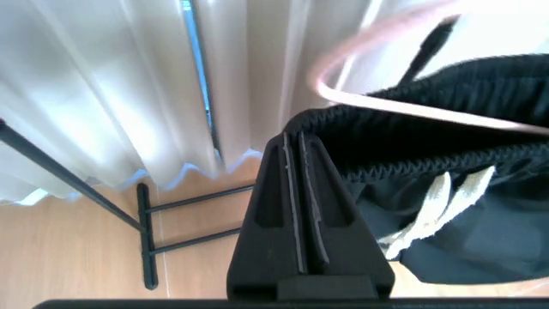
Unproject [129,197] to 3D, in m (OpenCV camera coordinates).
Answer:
(-0.603, 0.182, 1.170)

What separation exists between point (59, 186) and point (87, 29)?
0.785 metres

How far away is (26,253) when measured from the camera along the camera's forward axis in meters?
1.048

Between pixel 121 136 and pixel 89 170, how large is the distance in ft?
0.757

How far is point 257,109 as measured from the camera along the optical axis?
0.993 metres

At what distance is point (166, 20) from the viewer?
22.52 inches

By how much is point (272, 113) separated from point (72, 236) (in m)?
0.924

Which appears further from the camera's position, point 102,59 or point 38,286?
point 38,286

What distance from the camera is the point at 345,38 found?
2.474 ft

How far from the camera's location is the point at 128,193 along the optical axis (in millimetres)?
1178

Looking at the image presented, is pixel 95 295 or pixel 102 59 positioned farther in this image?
pixel 95 295

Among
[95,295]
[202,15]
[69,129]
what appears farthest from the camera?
[95,295]

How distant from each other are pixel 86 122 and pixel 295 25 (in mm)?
643

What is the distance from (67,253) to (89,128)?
57.1 centimetres

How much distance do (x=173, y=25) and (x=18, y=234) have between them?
1101 mm

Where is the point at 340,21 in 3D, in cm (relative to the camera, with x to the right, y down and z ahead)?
(17.6, -34.3, 71.9)

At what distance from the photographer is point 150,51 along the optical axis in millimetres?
667

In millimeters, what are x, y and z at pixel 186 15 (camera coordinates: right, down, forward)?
(-177, -286, 569)

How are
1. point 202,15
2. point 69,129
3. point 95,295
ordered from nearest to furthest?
point 202,15 → point 69,129 → point 95,295

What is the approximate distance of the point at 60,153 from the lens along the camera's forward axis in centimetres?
89.0

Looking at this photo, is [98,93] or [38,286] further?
[38,286]

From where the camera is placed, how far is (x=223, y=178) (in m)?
1.250

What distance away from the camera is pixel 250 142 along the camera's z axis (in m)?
1.226
